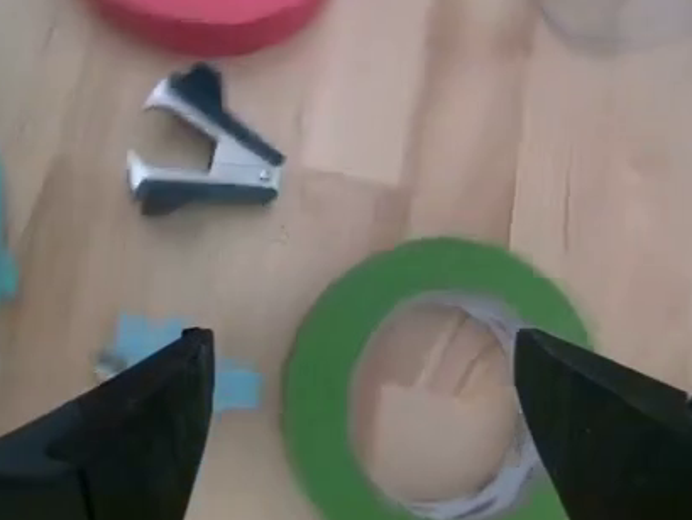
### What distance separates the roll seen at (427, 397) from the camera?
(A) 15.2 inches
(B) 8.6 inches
(B)

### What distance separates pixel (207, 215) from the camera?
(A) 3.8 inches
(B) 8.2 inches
(B)

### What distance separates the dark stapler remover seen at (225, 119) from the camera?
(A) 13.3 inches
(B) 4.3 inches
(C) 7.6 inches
(C)

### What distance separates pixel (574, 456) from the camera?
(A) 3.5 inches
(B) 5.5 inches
(A)

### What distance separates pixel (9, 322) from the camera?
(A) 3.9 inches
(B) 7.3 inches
(B)

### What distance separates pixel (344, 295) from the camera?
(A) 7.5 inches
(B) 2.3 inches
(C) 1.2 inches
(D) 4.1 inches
(A)

